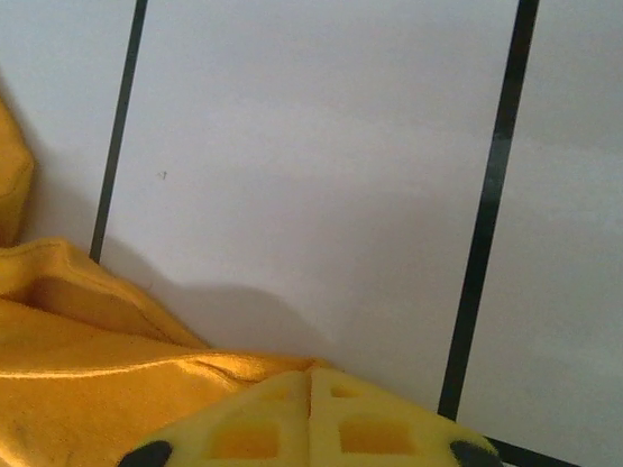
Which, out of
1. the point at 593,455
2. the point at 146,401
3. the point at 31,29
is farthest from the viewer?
the point at 31,29

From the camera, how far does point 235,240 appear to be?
112 millimetres

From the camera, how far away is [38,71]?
13.4cm

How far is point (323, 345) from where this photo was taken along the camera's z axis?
0.340 feet

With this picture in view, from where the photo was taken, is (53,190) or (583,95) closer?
(583,95)

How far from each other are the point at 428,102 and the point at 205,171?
2.25 inches

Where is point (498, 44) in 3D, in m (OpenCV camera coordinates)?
(0.040, -0.040, 0.095)

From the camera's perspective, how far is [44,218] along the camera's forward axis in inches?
5.15

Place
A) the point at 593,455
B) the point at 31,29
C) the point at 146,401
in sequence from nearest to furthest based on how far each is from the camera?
the point at 593,455
the point at 146,401
the point at 31,29

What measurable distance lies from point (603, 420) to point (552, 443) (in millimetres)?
10

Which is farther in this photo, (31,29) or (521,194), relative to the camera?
(31,29)

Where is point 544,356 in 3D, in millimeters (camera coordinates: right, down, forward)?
(47, 25, 90)

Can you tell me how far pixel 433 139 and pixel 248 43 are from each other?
5.3 cm

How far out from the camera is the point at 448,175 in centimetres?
9.7

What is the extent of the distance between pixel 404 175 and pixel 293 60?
40 millimetres

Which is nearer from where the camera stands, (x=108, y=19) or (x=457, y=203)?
(x=457, y=203)

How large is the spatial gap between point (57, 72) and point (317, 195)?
0.09 m

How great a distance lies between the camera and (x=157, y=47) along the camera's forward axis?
0.12m

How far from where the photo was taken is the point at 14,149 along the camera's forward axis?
0.435ft

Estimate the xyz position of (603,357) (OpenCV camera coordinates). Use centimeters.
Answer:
(5.7, 2.4, 8.7)

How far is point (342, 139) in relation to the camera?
0.10 m

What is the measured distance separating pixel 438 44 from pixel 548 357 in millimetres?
70

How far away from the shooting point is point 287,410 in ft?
0.24
